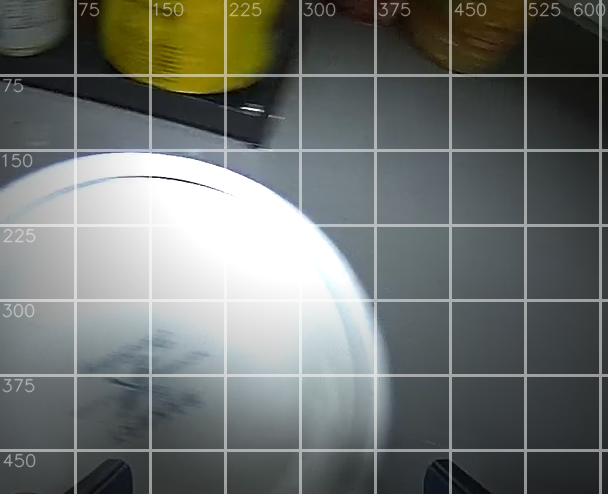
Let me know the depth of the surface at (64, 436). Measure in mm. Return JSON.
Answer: {"result_mm": 231}
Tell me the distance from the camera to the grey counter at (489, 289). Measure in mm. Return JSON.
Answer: {"result_mm": 336}
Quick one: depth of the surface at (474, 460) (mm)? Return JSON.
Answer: {"result_mm": 286}
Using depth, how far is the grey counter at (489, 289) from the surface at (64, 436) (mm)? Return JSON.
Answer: {"result_mm": 240}
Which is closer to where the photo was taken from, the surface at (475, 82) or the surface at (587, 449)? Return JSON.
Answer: {"result": "surface at (587, 449)"}
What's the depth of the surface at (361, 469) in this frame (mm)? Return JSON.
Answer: {"result_mm": 231}
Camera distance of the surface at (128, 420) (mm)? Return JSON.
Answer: {"result_mm": 242}
